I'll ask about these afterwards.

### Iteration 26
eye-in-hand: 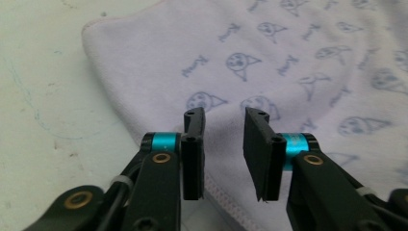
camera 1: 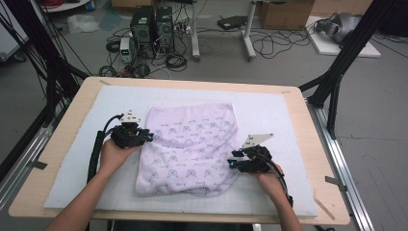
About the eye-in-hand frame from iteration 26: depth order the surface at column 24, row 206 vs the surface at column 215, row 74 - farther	The surface at column 215, row 74
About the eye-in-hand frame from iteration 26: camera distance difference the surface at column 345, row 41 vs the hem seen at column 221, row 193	10.2 cm

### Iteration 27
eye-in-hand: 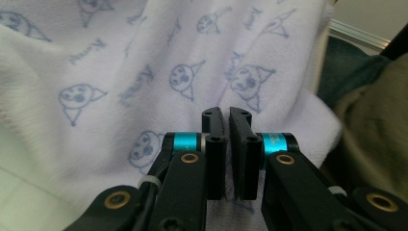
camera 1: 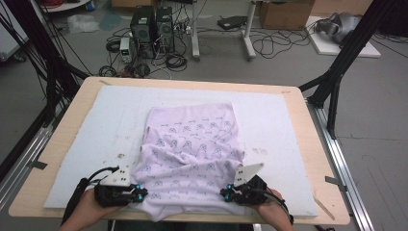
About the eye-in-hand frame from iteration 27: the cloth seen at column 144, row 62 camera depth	12.4 cm
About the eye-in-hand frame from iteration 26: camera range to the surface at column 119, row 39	18.3 cm
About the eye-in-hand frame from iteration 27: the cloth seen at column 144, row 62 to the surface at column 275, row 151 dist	8.9 cm
